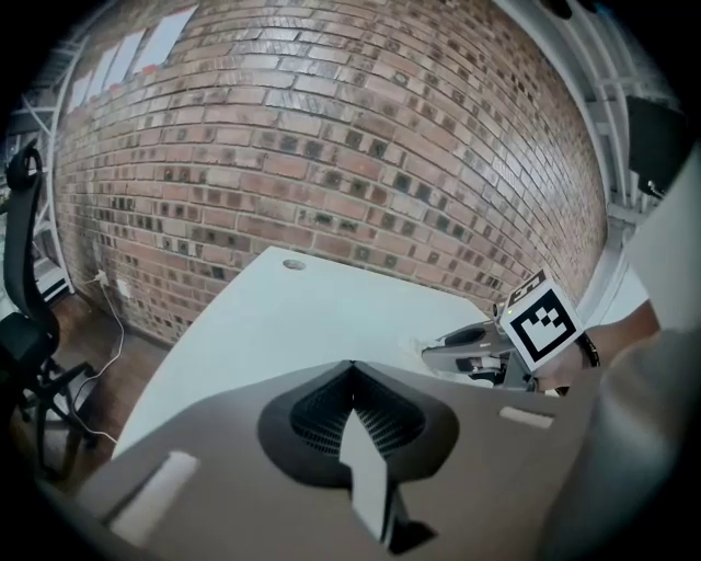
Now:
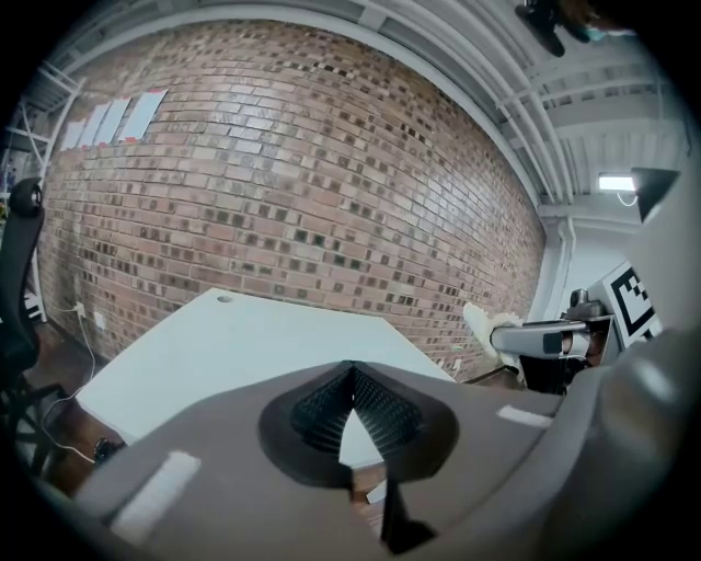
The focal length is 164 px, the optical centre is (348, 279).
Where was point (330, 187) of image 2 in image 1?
[443, 124]
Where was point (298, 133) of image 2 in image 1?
[400, 49]
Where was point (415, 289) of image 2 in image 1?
[504, 271]
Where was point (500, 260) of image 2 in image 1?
[571, 253]
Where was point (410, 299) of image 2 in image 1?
[496, 282]
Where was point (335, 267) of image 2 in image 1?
[436, 232]
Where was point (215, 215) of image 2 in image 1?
[277, 141]
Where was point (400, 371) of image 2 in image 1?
on the gripper
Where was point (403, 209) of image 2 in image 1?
[513, 174]
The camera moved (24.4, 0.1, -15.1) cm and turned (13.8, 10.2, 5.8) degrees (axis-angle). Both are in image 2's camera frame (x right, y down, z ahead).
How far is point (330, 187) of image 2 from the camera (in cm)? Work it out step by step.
In image 1: (443, 124)
Lens distortion: too large to triangulate
Depth by eye ≈ 63.9 cm
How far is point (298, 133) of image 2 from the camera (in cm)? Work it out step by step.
In image 1: (400, 49)
Lens distortion: too large to triangulate
Depth by eye ≈ 54.2 cm
